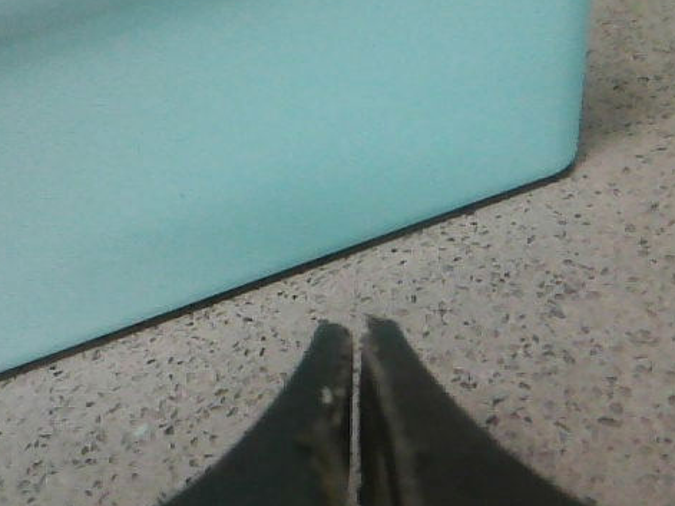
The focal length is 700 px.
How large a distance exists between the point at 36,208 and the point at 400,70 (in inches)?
3.60

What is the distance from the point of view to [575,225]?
0.646ft

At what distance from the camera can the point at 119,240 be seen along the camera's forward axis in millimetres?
177

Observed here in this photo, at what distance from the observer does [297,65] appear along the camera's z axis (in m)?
0.16

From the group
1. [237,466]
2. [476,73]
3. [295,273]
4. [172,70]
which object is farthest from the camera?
[295,273]

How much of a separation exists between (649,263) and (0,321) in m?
0.17

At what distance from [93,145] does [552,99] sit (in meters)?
0.12

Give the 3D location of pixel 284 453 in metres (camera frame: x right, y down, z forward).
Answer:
(-0.005, 0.021, 0.074)

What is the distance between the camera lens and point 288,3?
0.15 metres

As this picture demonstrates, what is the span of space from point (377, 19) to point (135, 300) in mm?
97

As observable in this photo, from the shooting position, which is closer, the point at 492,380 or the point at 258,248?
the point at 492,380

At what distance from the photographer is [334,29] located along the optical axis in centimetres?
15.8

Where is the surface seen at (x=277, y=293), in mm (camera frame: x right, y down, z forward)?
(-17, 11, 201)

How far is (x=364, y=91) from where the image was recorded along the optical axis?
0.17m

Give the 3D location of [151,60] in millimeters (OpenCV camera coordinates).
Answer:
(-40, -41, 151)

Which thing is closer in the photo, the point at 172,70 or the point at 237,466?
the point at 237,466

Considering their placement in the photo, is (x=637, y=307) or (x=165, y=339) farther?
(x=165, y=339)

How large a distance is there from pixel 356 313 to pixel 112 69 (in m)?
0.09

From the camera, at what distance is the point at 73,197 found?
0.17m

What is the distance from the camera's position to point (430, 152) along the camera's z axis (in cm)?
18.9

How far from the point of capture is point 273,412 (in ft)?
0.28

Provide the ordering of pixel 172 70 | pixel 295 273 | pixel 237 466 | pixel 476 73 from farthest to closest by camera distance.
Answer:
pixel 295 273
pixel 476 73
pixel 172 70
pixel 237 466

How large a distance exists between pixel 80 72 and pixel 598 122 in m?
0.16
